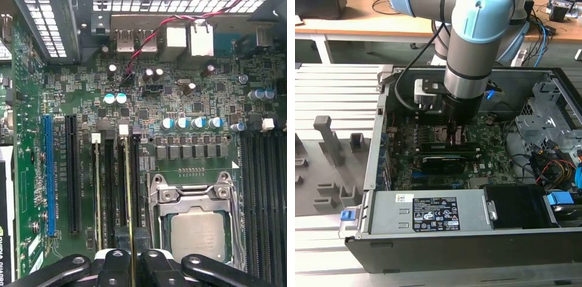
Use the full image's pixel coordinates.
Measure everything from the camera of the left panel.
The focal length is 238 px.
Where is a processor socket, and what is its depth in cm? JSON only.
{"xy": [197, 229], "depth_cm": 18.6}
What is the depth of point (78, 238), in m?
0.186
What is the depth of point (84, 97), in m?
0.190
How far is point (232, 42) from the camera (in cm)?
19.4
